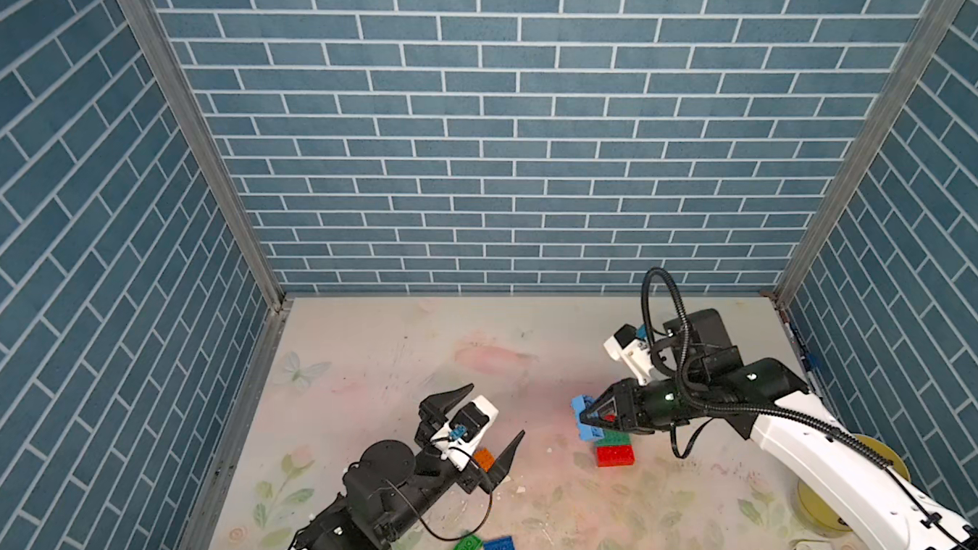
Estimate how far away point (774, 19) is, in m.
0.824
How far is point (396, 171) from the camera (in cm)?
102.6
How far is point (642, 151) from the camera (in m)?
0.991
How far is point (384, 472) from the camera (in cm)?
54.0
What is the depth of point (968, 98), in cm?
77.4
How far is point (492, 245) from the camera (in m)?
1.166
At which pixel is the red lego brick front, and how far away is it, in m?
(607, 455), 0.939 m
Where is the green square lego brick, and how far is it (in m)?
(466, 547), 0.857 m
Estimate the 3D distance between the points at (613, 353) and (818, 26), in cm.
62.1
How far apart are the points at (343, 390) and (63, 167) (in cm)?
55.6
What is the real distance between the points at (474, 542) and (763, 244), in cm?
86.9
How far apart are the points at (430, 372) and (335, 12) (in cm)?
64.0
